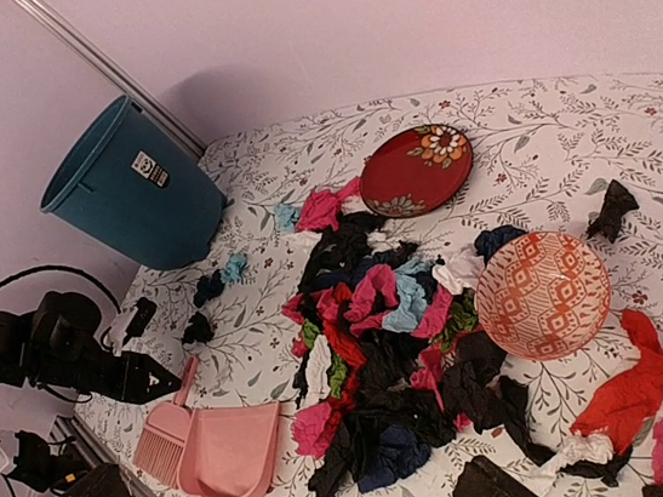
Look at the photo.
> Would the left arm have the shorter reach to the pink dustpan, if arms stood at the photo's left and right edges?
yes
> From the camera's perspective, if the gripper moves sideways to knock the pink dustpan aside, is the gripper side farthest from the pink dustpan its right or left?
right
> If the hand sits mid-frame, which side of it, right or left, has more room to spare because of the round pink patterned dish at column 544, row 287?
left
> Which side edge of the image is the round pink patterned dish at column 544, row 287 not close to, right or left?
left
